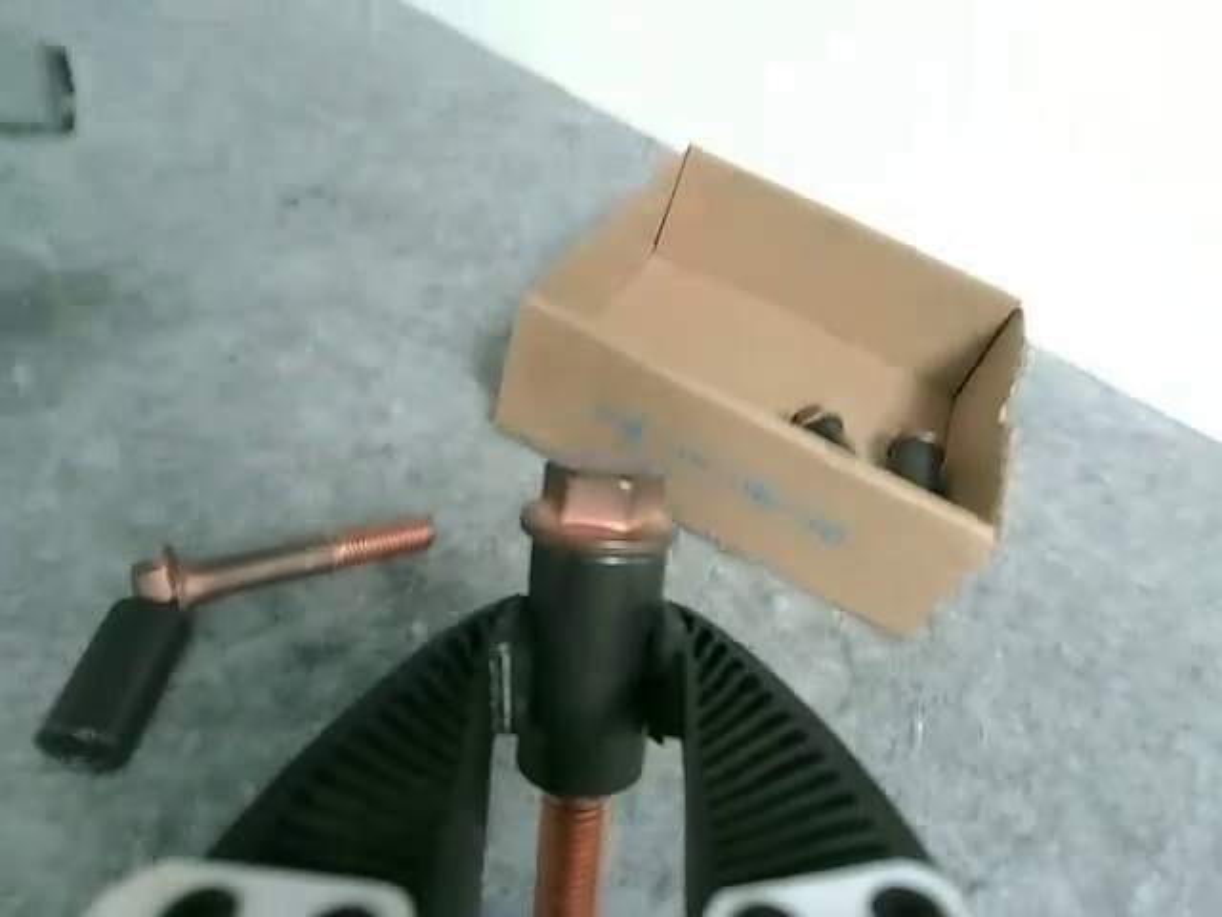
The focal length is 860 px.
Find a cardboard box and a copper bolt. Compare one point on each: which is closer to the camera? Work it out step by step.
Cardboard box: pixel (728, 304), depth ≈ 37.2 cm
Copper bolt: pixel (167, 581), depth ≈ 19.9 cm
Depths: 19.9 < 37.2
Closer: copper bolt
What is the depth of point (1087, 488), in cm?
35.2
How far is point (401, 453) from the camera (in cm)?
26.4
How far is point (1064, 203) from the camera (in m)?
0.392
